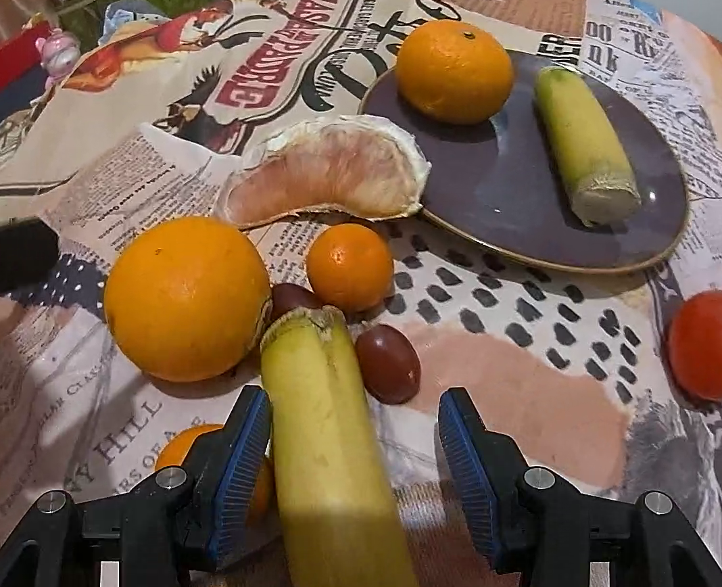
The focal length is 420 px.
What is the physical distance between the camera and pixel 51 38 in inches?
23.08

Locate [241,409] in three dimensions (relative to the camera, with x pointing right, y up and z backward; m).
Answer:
(-0.031, -0.030, -0.104)

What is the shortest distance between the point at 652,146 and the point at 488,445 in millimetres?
226

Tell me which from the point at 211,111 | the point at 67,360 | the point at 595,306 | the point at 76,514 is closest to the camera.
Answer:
the point at 76,514

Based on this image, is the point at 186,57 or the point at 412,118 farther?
the point at 186,57

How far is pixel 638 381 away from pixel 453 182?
12.8 centimetres

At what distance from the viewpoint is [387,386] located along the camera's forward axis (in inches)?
5.43

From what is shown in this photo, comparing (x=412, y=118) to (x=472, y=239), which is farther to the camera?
(x=412, y=118)

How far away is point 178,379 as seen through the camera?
13.3 centimetres

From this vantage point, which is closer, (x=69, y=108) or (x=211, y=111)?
(x=211, y=111)

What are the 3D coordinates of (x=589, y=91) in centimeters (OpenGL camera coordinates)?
(13.4, 11.8, -19.9)

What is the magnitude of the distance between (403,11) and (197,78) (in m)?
0.23

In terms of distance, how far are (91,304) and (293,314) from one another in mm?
99

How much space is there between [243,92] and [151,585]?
0.28m

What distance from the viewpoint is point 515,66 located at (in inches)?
9.67

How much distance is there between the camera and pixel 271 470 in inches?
4.56

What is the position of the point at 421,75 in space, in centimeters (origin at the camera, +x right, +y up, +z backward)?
(3.2, 11.4, -19.7)

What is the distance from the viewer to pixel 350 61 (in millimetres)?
272

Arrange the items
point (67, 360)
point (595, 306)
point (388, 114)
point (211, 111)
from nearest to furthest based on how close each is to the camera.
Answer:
point (67, 360) → point (595, 306) → point (388, 114) → point (211, 111)

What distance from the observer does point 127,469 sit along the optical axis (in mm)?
122

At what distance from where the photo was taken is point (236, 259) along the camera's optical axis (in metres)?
0.14

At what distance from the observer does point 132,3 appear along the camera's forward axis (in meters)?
0.50

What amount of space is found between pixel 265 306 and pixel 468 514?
9.5cm
